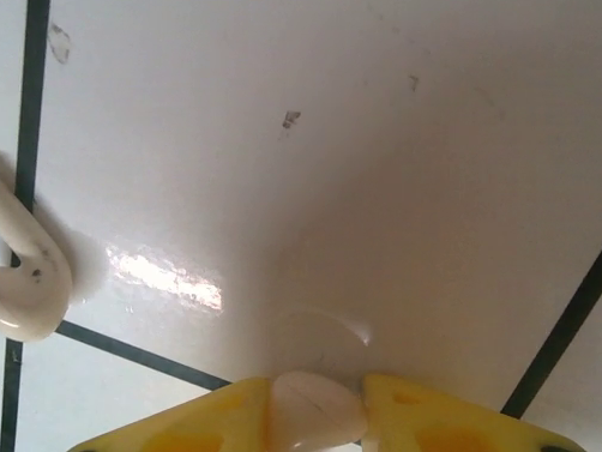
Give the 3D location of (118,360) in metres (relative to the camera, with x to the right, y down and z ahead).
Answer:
(-0.038, 0.028, 0.099)

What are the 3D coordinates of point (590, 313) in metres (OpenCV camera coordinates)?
(0.049, 0.015, 0.078)

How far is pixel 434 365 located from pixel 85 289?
0.227 feet

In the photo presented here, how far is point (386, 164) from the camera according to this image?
0.247 feet

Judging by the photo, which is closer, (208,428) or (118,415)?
(208,428)

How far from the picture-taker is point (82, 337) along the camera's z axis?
0.099m

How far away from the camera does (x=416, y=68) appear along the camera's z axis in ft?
0.228

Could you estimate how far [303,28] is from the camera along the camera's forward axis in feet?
0.230

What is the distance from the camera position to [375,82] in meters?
0.071

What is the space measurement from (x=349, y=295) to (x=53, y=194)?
58 millimetres

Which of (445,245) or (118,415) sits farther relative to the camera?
(118,415)

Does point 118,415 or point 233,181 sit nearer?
point 233,181

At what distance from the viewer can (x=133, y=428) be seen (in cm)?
7.0

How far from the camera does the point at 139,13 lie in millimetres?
73

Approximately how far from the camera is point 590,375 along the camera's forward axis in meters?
0.082

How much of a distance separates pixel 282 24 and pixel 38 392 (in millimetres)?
95

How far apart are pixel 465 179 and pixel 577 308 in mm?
30

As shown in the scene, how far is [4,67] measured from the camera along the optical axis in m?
0.080

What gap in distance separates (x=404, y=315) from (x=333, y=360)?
0.016 m

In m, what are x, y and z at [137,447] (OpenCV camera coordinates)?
(-0.023, 0.031, 0.066)

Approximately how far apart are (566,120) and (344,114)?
3.3 centimetres
